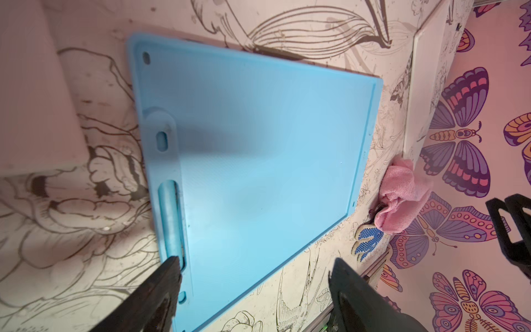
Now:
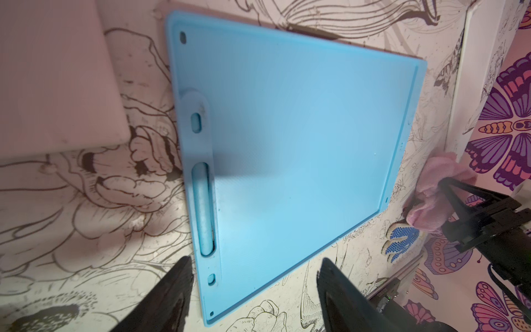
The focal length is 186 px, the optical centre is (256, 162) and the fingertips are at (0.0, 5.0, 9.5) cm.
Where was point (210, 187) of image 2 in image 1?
[179, 204]
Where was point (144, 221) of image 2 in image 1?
[106, 244]
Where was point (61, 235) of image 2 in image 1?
[4, 267]
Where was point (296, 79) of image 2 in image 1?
[265, 97]
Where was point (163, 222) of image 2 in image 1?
[127, 242]
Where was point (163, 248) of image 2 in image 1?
[127, 270]
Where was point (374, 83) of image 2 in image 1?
[337, 99]
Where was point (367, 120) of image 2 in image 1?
[332, 133]
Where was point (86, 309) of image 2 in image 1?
out of view
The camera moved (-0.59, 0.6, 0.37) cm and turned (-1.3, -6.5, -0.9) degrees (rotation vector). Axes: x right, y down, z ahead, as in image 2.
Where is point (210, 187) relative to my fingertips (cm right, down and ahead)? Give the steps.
Match in image 1: (179, 204)
Lens distortion: small, but non-square pixels can throw off triangulation
Depth by eye ≈ 11.2 cm
Right of the camera = (x - centre x) * depth / focal length = (210 - 256) * 11.2 / 186 = -2.8 cm
Down from the camera = (y - centre y) * depth / focal length = (187 - 162) * 11.2 / 186 = 1.5 cm
Offset = (right, down, depth) - fingertips = (-2.8, 1.5, 11.2) - (0.0, 5.0, 9.5) = (-2.8, -3.5, 1.7) cm
Is that point where the fingertips would close? no
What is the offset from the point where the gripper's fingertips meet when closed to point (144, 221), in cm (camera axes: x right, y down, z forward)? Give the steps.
Match in image 1: (106, 244)
Lens distortion: small, but non-square pixels can throw off triangulation
Depth by eye ≈ 9.9 cm
Right of the camera ≈ -6.0 cm
Down from the camera ≈ 3.0 cm
Offset = (right, down, depth) - fingertips = (-6.0, 3.0, 9.9) - (0.0, 5.0, 9.5) = (-6.0, -2.0, 0.4) cm
Is that point where the fingertips would close? no
